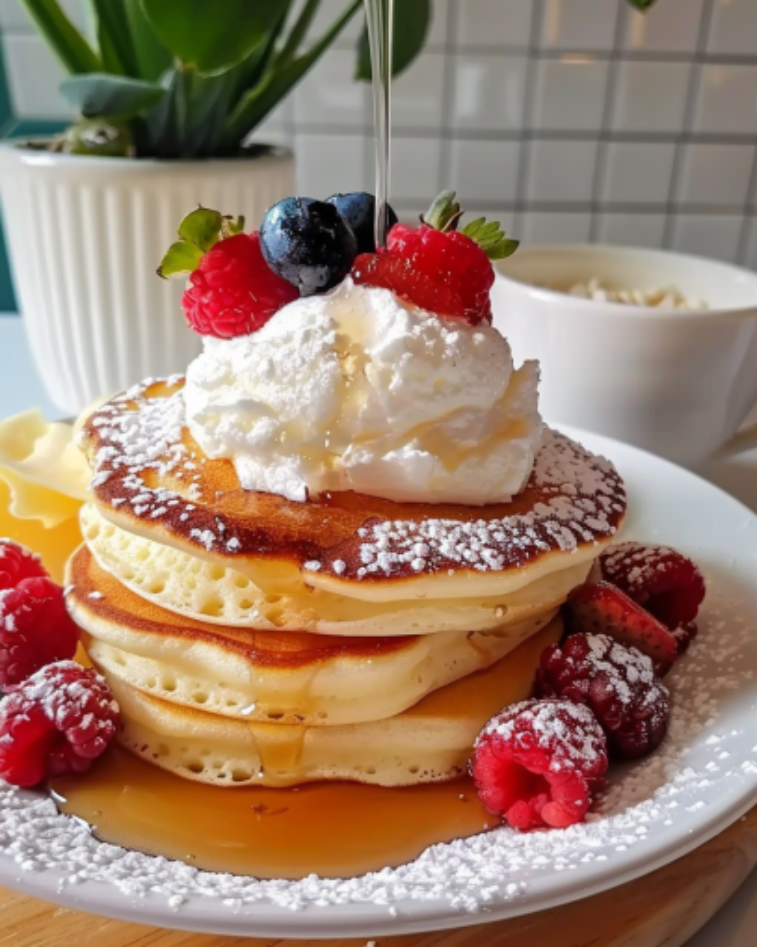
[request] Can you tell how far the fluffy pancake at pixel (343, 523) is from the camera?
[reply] Somewhere near 24.1 centimeters.
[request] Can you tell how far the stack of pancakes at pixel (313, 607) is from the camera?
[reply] Somewhere near 23.7 centimeters.
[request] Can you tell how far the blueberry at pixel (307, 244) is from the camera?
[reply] Somewhere near 24.4 centimeters.
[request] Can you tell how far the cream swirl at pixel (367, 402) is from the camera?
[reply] Somewhere near 24.5 centimeters.
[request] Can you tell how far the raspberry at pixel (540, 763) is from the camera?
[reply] Somewhere near 22.4 centimeters.
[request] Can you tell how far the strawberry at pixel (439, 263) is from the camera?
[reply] Somewhere near 24.7 centimeters.
